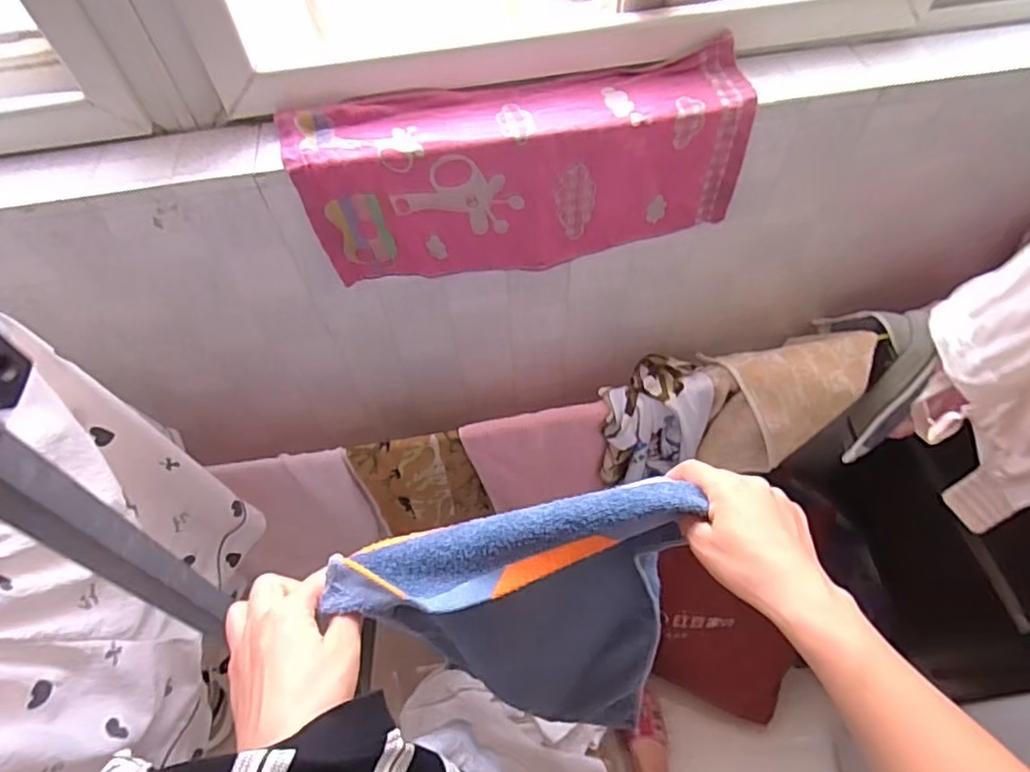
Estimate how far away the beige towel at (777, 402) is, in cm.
79.0
